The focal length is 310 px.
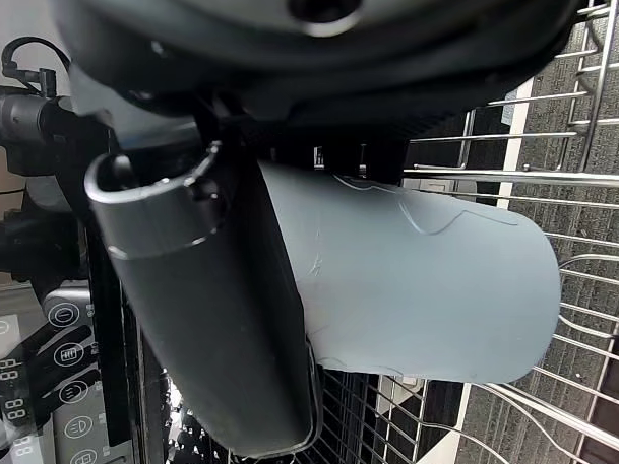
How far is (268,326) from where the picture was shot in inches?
2.60

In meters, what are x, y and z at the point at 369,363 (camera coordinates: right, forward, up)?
(0.019, 0.097, -0.042)

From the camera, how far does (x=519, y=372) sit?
0.357ft

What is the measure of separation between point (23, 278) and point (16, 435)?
3.66 inches

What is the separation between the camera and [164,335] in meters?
0.061

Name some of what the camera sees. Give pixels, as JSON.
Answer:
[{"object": "control panel", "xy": [42, 391]}, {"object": "cup", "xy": [418, 289]}]

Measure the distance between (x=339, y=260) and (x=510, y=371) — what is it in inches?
3.00

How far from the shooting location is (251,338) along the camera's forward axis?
2.51 inches

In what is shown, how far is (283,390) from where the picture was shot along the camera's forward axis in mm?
73

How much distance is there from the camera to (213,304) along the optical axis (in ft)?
0.191

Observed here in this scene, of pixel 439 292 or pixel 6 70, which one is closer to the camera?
pixel 439 292

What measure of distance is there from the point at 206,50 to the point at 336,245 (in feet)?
0.194

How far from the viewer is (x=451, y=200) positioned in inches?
4.23

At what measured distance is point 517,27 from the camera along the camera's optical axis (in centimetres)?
4.8

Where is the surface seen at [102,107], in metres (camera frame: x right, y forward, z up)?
(-0.035, 0.051, 0.021)

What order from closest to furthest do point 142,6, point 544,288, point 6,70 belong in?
1. point 142,6
2. point 544,288
3. point 6,70

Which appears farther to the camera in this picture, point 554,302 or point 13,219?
point 13,219

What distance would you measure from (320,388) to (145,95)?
0.292 feet
